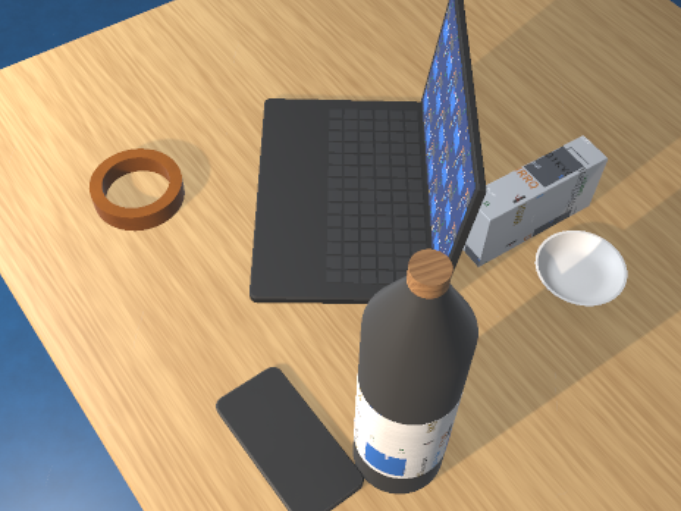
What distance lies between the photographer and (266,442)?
0.812 meters

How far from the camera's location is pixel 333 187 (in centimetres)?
99.4

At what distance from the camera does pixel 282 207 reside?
976 mm

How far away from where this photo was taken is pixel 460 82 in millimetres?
863

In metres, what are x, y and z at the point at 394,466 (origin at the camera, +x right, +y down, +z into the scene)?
(0.047, 0.185, 0.738)

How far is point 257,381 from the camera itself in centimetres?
85.0

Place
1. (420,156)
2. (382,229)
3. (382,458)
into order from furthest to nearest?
(420,156) > (382,229) > (382,458)

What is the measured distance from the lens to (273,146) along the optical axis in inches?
40.61

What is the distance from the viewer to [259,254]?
3.073 feet

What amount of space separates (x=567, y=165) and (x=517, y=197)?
0.253ft

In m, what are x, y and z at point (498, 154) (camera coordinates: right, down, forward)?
(0.196, -0.125, 1.046)

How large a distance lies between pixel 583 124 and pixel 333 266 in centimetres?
39.8

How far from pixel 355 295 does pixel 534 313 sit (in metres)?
0.196

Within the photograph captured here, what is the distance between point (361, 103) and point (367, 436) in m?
0.497

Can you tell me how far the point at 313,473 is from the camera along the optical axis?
2.606 ft

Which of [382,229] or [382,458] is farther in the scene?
[382,229]

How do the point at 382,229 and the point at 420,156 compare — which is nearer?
the point at 382,229

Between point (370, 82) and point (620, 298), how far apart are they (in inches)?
16.96

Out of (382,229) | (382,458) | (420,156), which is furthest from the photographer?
(420,156)

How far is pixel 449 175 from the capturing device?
877mm

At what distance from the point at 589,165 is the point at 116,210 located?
0.527 metres

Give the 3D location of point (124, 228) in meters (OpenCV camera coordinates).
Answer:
(-0.244, -0.031, 0.966)
